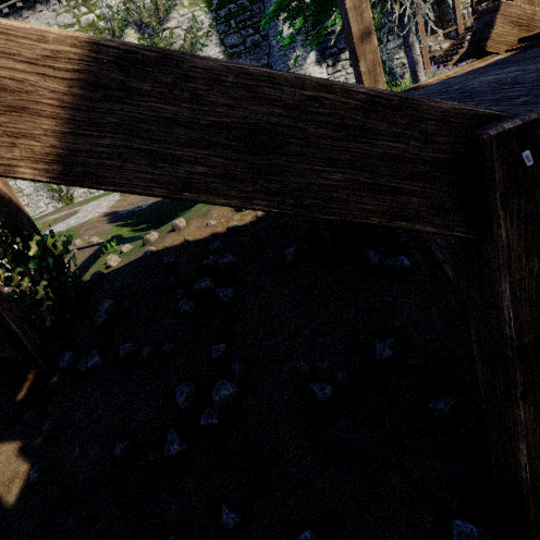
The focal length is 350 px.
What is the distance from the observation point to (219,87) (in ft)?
3.89

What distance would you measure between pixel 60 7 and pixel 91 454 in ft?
93.2

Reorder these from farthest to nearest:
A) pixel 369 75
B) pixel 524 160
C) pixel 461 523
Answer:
1. pixel 369 75
2. pixel 461 523
3. pixel 524 160

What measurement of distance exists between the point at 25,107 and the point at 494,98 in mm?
2834

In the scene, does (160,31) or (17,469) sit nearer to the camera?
(17,469)

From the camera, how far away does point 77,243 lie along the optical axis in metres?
11.5

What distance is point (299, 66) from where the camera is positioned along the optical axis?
21.8 meters

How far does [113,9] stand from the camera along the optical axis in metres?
21.5

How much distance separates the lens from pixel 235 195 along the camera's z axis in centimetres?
135

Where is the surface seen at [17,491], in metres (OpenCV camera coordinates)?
(-2.81, 2.45, 3.75)

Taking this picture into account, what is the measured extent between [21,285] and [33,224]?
1.04 meters

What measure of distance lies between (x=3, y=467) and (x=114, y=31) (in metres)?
26.9

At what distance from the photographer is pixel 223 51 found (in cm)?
2363

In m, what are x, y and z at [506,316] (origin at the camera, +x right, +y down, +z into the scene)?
(1.05, 0.20, 1.69)

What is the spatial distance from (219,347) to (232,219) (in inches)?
105

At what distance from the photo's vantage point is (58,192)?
25119mm

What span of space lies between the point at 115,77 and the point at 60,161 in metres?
0.36

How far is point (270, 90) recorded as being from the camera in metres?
1.22

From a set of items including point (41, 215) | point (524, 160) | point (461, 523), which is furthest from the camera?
point (41, 215)

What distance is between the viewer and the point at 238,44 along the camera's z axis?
2363 cm

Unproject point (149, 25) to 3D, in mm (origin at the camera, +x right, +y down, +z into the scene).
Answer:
(-8271, -16664, 22195)

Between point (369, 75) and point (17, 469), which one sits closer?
point (17, 469)

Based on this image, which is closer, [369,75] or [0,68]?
[0,68]
